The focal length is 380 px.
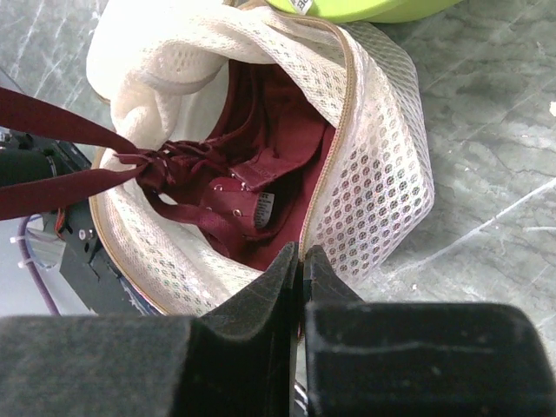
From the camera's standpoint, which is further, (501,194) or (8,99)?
(501,194)

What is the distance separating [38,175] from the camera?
384 millimetres

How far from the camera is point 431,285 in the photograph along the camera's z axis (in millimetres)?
201

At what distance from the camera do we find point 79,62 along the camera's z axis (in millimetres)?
390

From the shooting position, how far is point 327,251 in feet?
0.467

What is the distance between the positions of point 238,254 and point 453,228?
11.4 cm

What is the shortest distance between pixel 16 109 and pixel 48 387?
0.461 ft

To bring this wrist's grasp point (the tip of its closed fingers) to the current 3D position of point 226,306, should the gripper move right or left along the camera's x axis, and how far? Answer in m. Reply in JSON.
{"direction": "left", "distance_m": 0.023}

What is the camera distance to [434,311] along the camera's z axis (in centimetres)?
3.2

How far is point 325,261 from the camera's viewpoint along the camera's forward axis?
0.121m

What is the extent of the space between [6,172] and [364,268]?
0.349 metres

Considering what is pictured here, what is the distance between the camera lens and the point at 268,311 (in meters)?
0.082

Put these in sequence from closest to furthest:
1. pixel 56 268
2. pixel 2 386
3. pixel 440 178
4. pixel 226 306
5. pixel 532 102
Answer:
1. pixel 2 386
2. pixel 226 306
3. pixel 532 102
4. pixel 440 178
5. pixel 56 268

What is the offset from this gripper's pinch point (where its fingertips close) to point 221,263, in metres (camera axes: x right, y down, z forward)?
(-0.036, 0.007, 0.029)

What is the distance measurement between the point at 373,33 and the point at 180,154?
114 millimetres

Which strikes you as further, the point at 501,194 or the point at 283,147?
the point at 283,147

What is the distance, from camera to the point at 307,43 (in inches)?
6.03

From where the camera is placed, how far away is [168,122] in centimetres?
20.4

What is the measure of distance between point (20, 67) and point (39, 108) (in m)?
0.395

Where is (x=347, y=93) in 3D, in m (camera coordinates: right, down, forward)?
(0.024, -0.039, 0.126)

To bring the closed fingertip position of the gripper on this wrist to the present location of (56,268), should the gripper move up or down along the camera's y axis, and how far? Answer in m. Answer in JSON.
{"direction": "down", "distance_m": 0.046}

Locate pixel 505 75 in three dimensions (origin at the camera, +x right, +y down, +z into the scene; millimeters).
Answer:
(112, -66, 173)

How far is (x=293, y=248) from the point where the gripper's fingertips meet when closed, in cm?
1.2

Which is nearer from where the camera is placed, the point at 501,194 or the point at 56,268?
the point at 501,194

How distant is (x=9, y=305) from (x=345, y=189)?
53.3 centimetres

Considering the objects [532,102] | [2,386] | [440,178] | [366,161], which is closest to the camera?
[2,386]

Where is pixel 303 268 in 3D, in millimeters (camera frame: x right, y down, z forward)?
(8, 18, 117)
